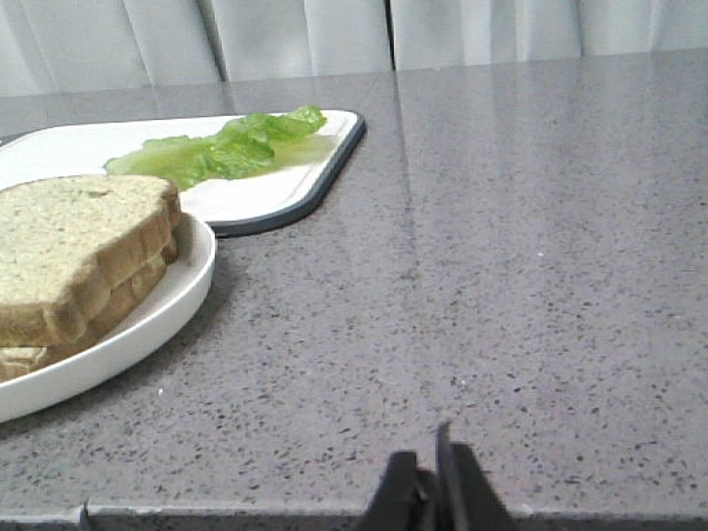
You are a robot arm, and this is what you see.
If two balls were rolled at equal speed straight from the camera, one to the bread seen at (64, 237) and one to the lettuce seen at (254, 144), which object would be hit first, the bread seen at (64, 237) or the lettuce seen at (254, 144)?
Answer:
the bread
A guess about which side of the bread seen at (64, 237) the lettuce seen at (254, 144) is on turned out correct. Which side was guessed, left or right?
Answer:
right
After rotating the image 180 degrees, would the bread seen at (64, 237) be shown lower than the lettuce seen at (254, 144)?
Answer:
no
Suppose the image is mirrored across its vertical midline. Is the bread seen at (64, 237) then right or left of centre?
Answer:
right
Suppose a person claims the bread seen at (64, 237) is closer to the lens than the lettuce seen at (254, 144). Is that person wrong or right?
Answer:
right
